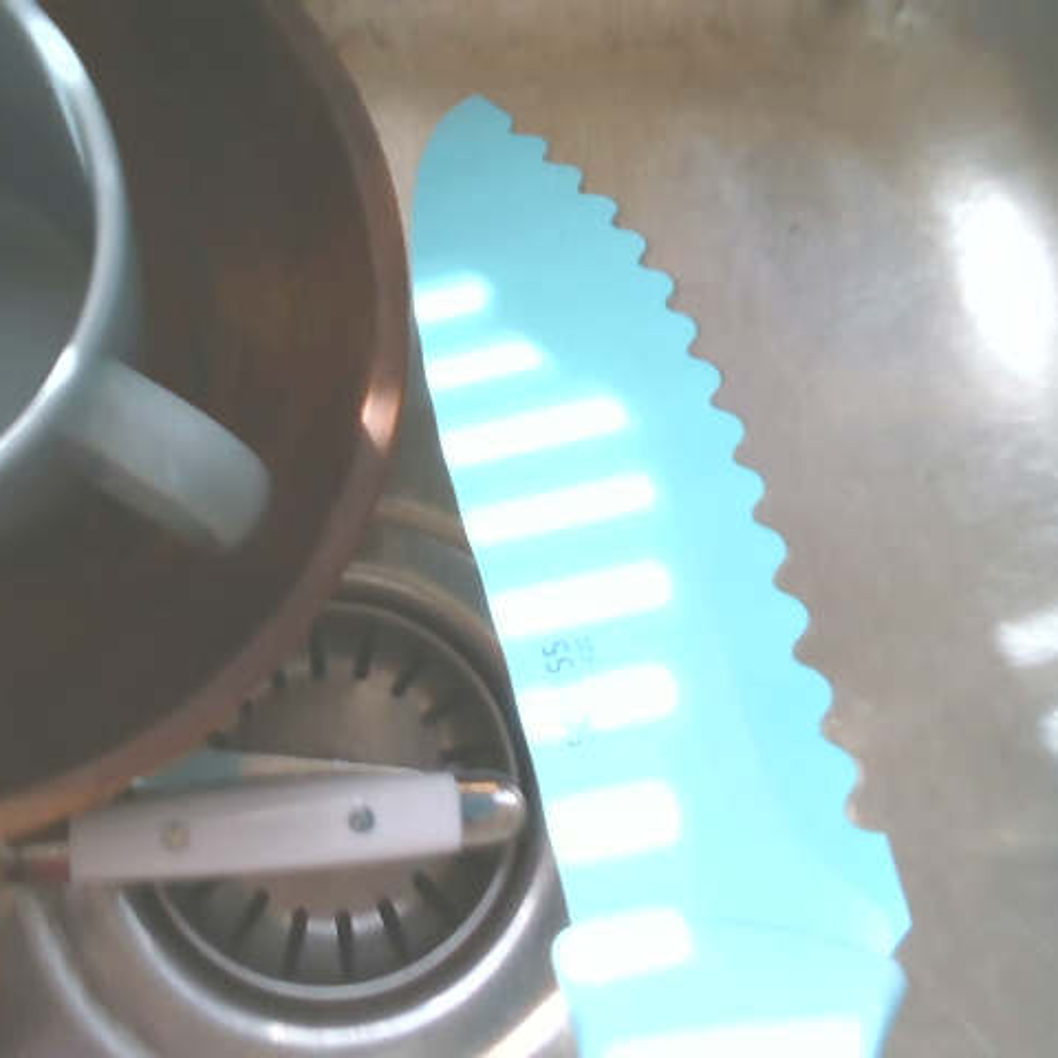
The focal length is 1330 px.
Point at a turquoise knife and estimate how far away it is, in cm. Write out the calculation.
Pixel: (605, 598)
Edge pixels: (492, 616), (780, 554)
Apparent span = √((780 − 492)² + (616 − 554)²) = 295 px
Real span ≈ 6.2 cm
Distance from the camera = focal length × real span / apparent span = 1330 × 6.2 / 295 = 28.0 cm
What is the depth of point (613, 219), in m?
0.29
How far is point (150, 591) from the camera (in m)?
0.25
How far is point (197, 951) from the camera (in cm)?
26.8
